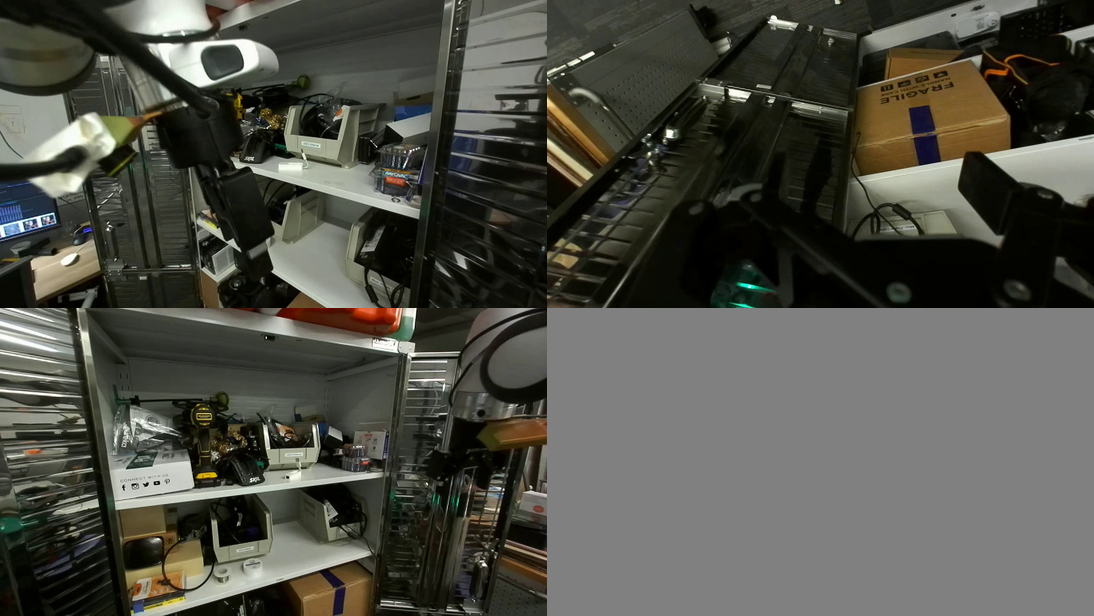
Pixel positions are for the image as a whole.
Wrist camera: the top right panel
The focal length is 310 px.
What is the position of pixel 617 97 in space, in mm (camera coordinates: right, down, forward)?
(-709, -201, 1093)

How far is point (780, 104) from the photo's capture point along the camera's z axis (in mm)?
865

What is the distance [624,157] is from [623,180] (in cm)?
6.1

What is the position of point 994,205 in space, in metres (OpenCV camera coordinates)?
(0.071, 0.021, 0.129)

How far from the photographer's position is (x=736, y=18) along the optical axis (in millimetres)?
1711

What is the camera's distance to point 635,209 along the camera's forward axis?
1.733 ft

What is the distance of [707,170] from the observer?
0.622m

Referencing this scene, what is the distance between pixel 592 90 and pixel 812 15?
3.595ft

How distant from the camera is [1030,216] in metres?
0.097

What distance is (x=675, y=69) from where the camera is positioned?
4.631 feet

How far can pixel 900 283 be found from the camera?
0.230 ft

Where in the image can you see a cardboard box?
(922,102)

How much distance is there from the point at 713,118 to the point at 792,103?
21.5 cm

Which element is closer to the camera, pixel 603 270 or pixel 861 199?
pixel 603 270

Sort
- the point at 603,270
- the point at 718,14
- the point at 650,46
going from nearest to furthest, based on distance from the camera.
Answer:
the point at 603,270, the point at 650,46, the point at 718,14

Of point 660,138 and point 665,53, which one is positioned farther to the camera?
point 665,53

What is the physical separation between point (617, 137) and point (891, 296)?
47.73 inches

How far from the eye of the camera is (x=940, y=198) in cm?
62.8
